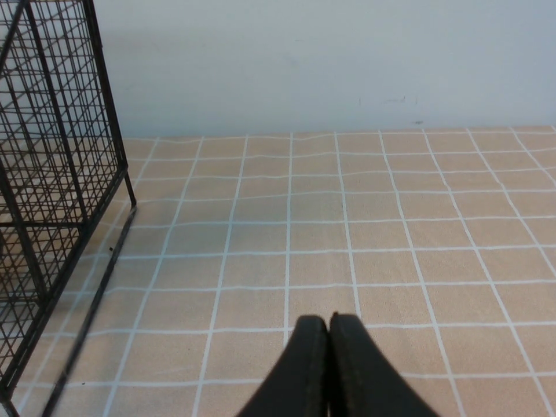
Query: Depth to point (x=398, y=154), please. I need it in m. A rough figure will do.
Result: 0.55 meters
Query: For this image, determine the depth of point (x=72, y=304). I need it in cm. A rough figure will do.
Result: 38 centimeters
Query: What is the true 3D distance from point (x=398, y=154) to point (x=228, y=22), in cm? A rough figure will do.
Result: 23 centimeters
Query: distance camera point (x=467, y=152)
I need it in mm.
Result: 547 millimeters
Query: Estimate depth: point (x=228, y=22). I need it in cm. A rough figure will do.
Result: 56 centimeters
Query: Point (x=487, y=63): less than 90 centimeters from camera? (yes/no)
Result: yes
